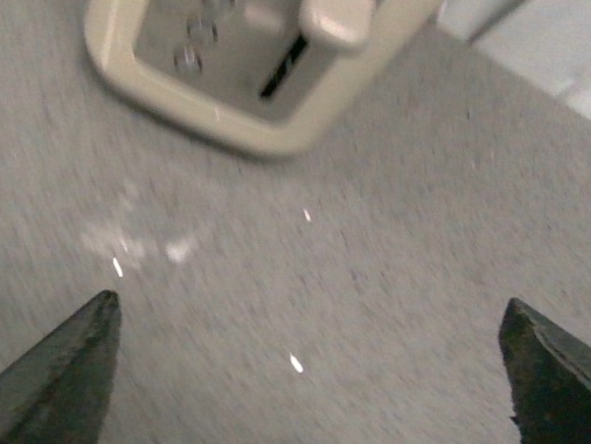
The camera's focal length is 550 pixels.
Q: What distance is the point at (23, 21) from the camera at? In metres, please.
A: 0.324 m
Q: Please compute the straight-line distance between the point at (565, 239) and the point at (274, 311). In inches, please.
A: 11.2 in
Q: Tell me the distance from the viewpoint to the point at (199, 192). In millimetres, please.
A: 316 mm
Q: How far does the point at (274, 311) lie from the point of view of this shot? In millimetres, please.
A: 298 mm
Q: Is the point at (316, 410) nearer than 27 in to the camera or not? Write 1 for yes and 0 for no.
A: 1
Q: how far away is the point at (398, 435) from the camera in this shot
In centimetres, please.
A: 29.3 cm
